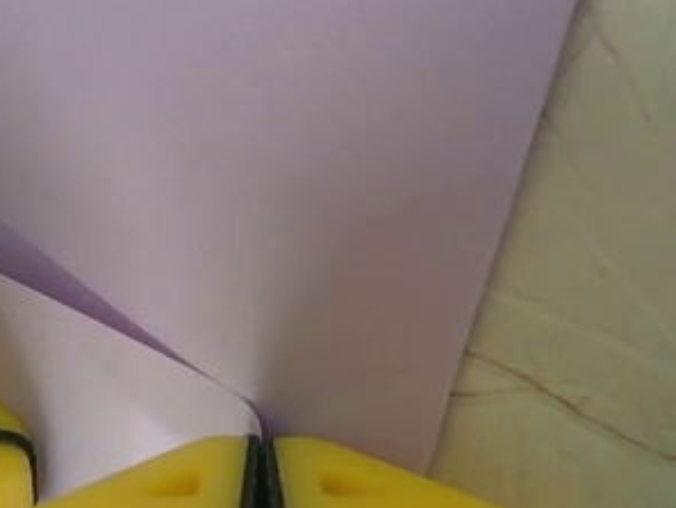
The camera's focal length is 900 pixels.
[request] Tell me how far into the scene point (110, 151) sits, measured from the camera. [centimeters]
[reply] 9.3 centimeters
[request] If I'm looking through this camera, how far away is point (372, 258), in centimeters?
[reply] 8.3 centimeters
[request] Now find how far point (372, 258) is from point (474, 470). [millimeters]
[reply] 22 millimeters
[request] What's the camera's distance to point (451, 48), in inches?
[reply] 2.8 inches
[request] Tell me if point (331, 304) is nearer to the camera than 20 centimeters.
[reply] yes
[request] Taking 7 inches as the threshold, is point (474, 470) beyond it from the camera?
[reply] no
